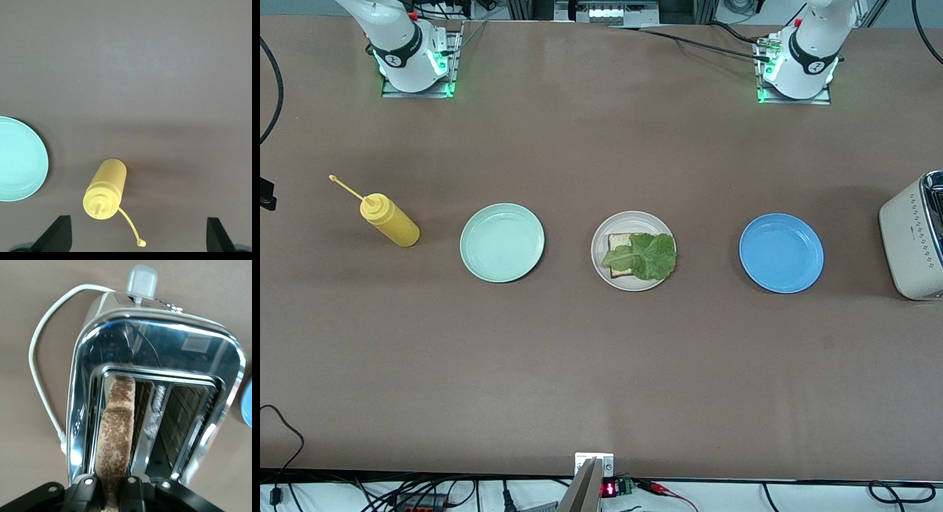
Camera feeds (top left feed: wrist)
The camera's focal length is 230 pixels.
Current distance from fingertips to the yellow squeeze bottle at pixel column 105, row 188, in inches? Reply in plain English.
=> Measured at the fingertips, my distance to the yellow squeeze bottle at pixel column 105, row 188 is 9.4 inches.
